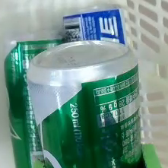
is the surface at (72, 2) more distant from the lens than the green can @ (88, 148)
True or false?

True

is the surface at (51, 61) more distant from the lens than the surface at (5, 30)
True or false?

False

is the surface at (150, 111) more distant from the lens than the surface at (156, 162)
True or false?

True

